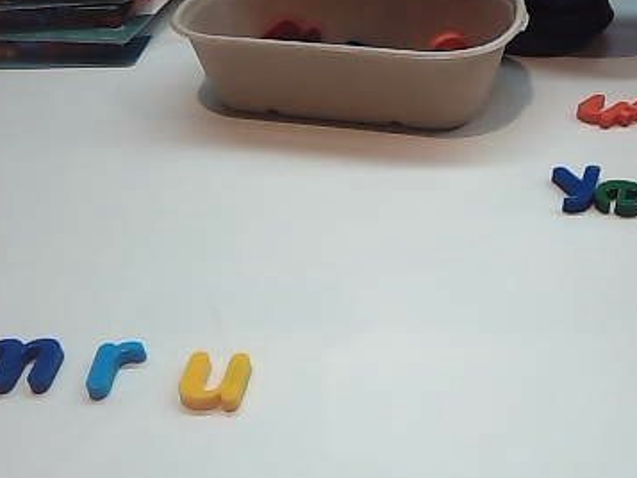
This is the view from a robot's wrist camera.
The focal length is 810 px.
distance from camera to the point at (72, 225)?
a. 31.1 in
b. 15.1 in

b

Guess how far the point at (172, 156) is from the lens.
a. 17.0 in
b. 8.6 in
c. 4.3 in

a

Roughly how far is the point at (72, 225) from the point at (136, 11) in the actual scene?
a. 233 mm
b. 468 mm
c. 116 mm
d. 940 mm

a

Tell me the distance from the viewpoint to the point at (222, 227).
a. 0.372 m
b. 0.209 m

a

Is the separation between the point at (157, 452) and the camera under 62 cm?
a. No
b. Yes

b

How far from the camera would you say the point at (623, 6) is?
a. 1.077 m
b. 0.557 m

b

